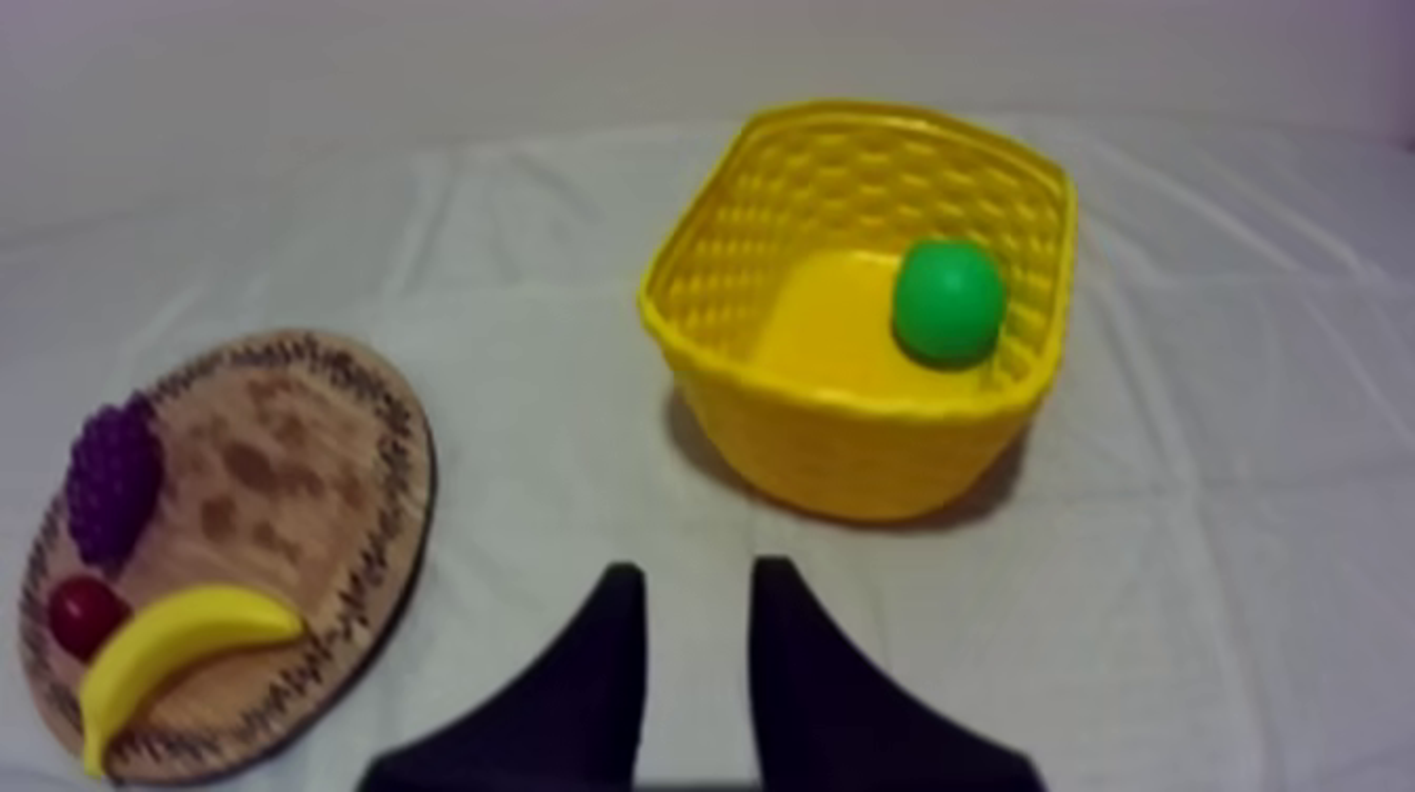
Is the round wooden board at column 274, row 453 most distant from the left or right edge of the photo? Right
Which would take fewer copies to span the length of a table: the pear or the yellow basket at column 843, row 453? The yellow basket
Which way should a virtual pan shift the view, left or right, so that the pear drifts toward the edge? Left
If a claw at its widest opening fit the yellow basket at column 843, row 453 with no room to spare, could it pick up the pear? Yes
